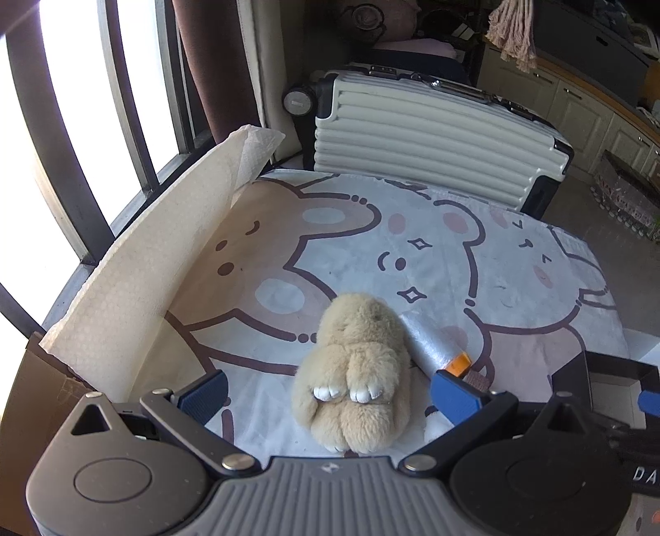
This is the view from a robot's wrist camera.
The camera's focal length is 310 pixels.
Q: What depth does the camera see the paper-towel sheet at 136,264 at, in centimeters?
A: 25.9cm.
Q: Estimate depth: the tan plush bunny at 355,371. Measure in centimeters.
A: 24.6cm from the camera.
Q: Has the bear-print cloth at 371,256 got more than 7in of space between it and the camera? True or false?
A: True
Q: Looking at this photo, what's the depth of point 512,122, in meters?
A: Its depth is about 0.387m.
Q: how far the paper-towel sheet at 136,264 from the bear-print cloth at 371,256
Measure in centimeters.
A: ~29.9cm
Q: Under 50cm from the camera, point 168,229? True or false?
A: True
